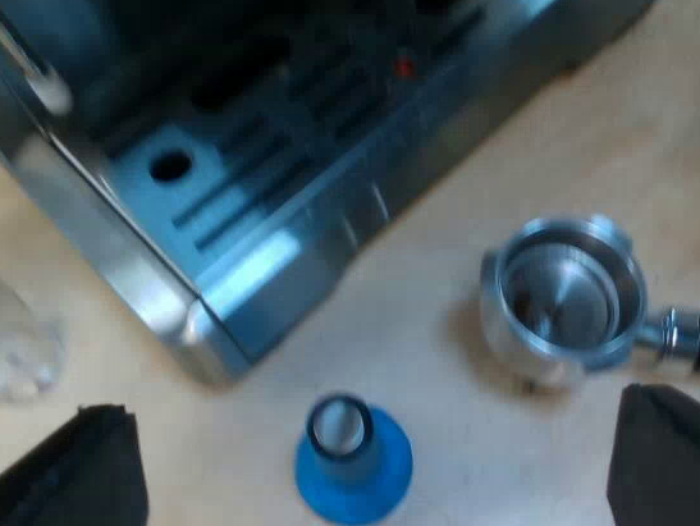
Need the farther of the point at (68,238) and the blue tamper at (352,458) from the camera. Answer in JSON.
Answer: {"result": "point at (68,238)"}
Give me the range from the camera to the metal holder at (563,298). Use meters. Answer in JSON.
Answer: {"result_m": 0.317}
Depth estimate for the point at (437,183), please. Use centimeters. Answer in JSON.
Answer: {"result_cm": 39.7}
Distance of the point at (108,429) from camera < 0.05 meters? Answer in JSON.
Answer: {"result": false}
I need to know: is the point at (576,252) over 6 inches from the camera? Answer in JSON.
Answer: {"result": true}
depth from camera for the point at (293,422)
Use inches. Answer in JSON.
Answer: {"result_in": 13.8}
